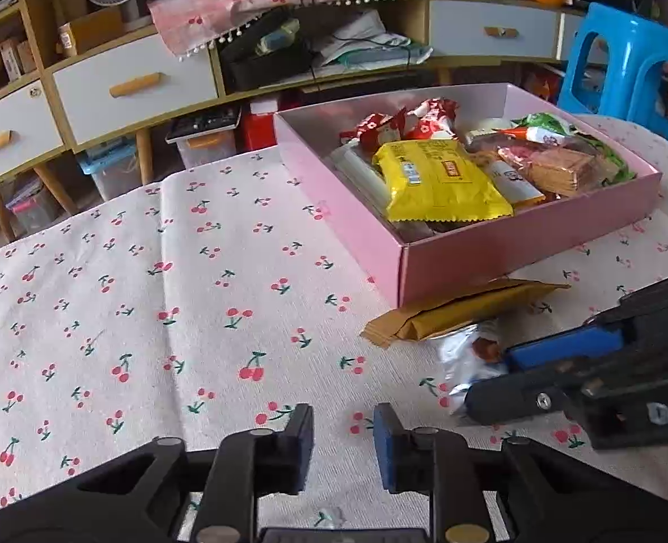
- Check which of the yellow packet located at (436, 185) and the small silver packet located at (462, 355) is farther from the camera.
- The yellow packet
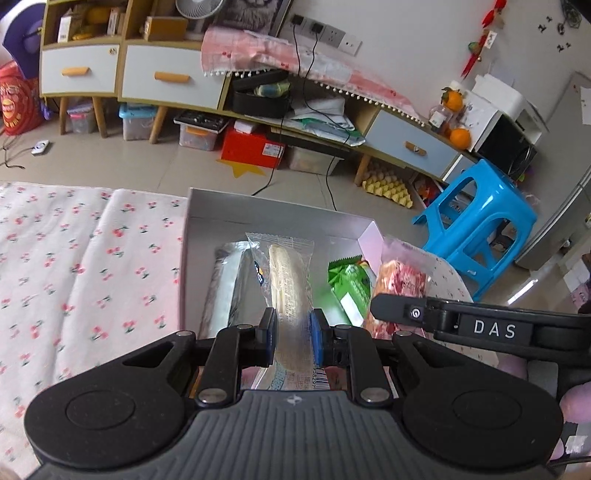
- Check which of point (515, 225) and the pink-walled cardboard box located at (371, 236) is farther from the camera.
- Point (515, 225)
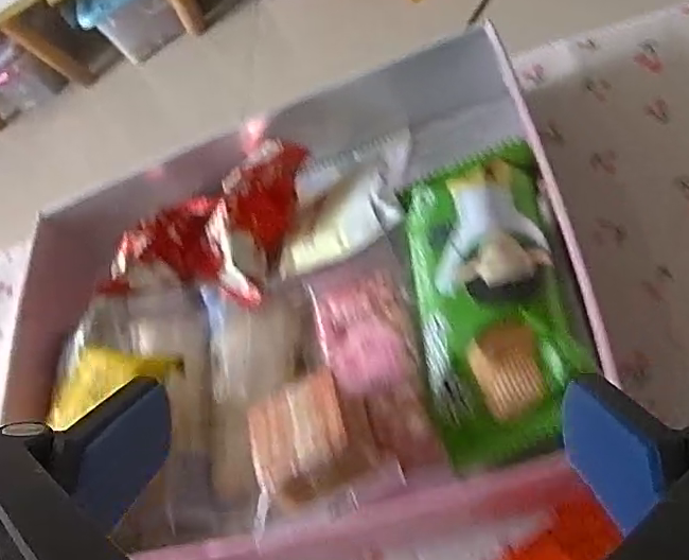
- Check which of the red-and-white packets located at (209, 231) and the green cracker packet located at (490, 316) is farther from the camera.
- The red-and-white packets
